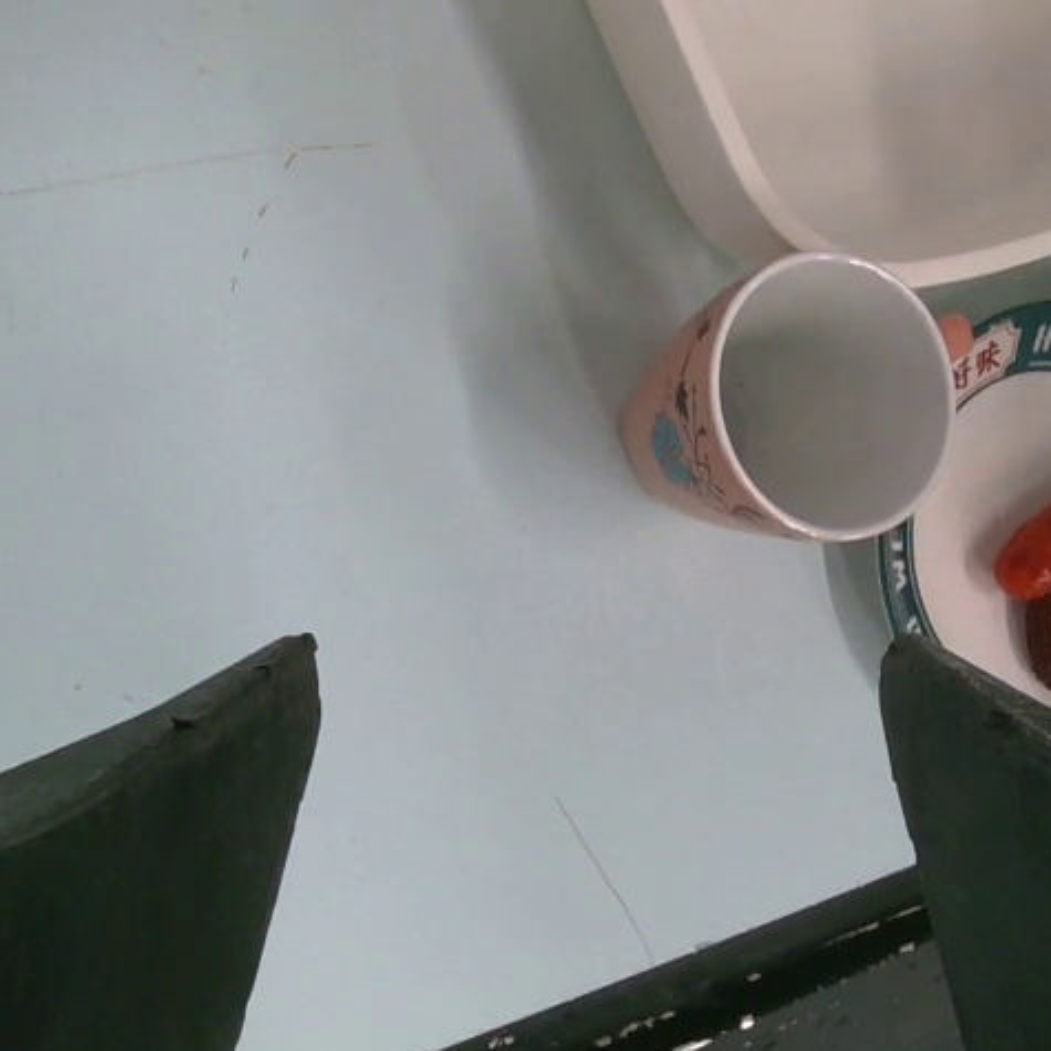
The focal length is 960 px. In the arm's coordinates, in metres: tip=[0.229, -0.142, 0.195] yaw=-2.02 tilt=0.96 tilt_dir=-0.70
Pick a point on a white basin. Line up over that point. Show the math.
White basin: at (937, 138)
Spot straight below the gripper: (416, 610)
Gap right in the image ≈ 0.218 m
Gap up in the image ≈ 0.199 m
Image right, in the arm's axes = (cos(yaw), sin(yaw)) = (cos(-2.02), sin(-2.02)) = (-0.434, -0.901)
Image up, in the arm's axes = (-sin(yaw), cos(yaw)) = (0.901, -0.434)
Move = gap right × image right + gap up × image up = 0.218 × (-0.434, -0.901) + 0.199 × (0.901, -0.434) = (0.085, -0.283) m
New position = tip + move = (0.229, -0.142) + (0.085, -0.283) = (0.314, -0.425) m
Distance to move = √(0.085² + (-0.283)²) = 0.295 m
Already lined up (within 0.02 m)? 0.295 ≥ 0.02, so no
